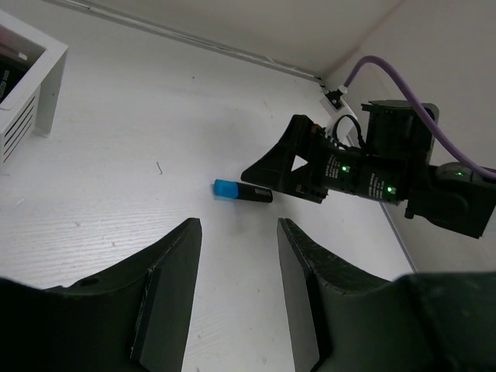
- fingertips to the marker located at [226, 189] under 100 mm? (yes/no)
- No
